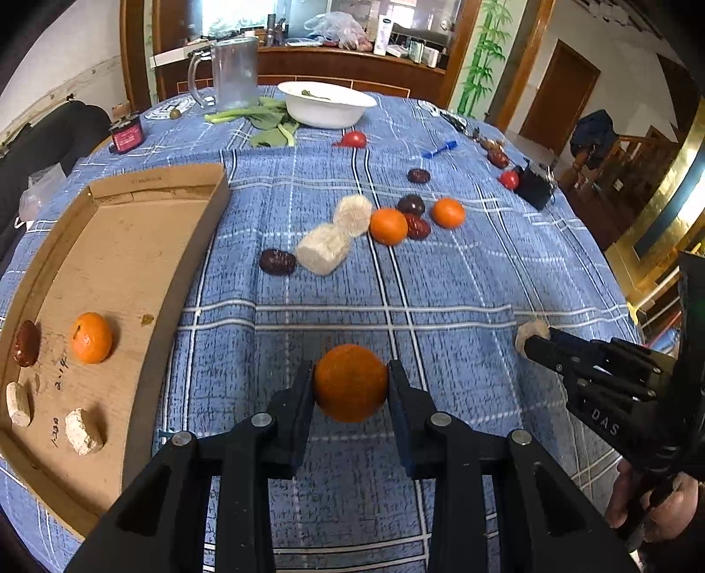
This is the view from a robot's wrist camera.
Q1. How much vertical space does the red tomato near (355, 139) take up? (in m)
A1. Its top is 0.020 m up.

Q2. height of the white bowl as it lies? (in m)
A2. It's 0.060 m tall.

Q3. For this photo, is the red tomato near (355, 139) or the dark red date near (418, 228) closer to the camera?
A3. The dark red date.

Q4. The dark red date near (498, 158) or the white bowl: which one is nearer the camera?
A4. It's the white bowl.

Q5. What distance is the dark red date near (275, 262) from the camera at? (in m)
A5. I'd estimate 0.187 m.

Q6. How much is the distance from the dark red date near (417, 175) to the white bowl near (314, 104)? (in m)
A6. It's about 0.171 m.

